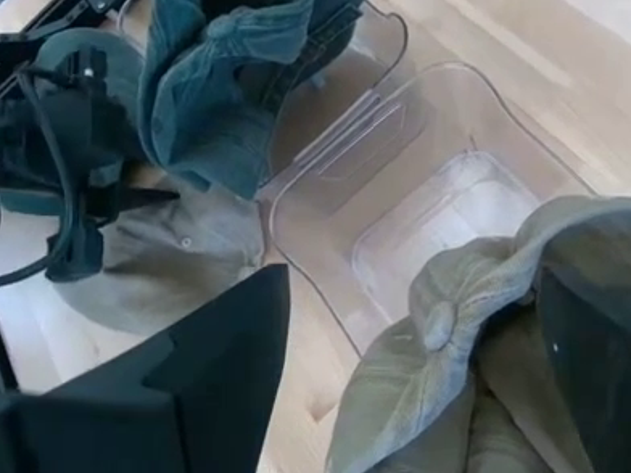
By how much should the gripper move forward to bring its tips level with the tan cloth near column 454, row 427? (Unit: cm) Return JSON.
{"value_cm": 8.4}
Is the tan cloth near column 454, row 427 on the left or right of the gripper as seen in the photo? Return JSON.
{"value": "right"}
